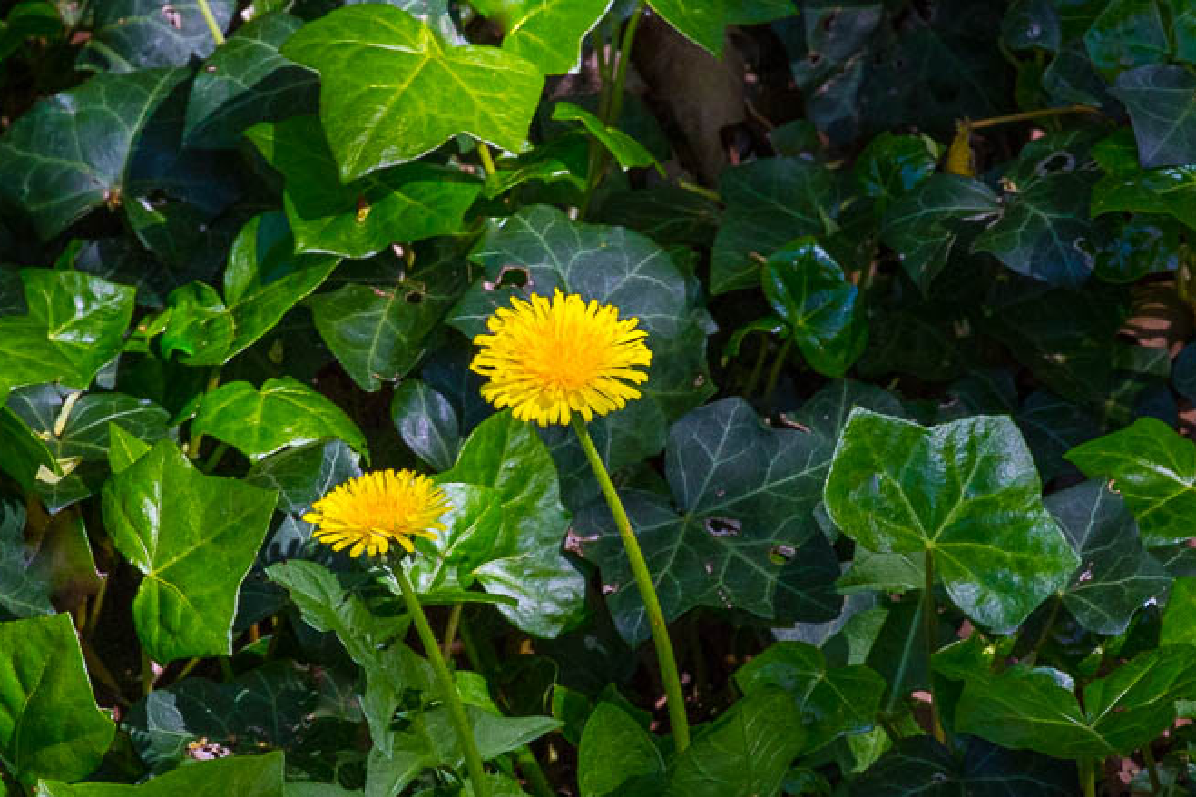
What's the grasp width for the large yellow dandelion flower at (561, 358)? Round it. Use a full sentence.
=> Width-wise, the large yellow dandelion flower at (561, 358) comes in at 4 cm.
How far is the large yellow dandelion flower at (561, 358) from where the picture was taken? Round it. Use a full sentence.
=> From where the picture was taken, the large yellow dandelion flower at (561, 358) is about 56 cm away.
